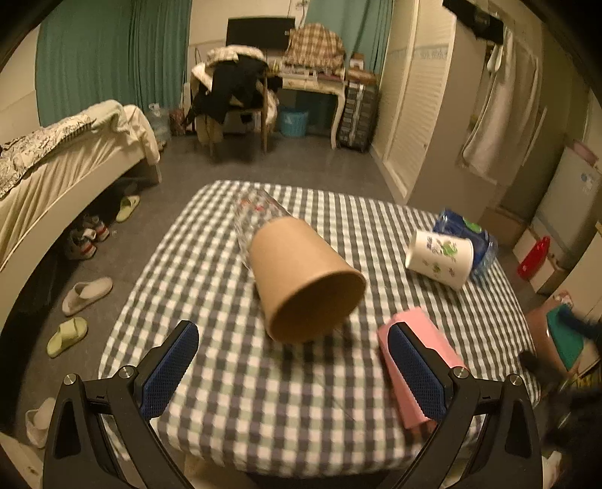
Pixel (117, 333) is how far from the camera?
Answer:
17.8 cm
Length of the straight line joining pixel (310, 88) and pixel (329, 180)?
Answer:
101.7 cm
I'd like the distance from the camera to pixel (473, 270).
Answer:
29.4 cm
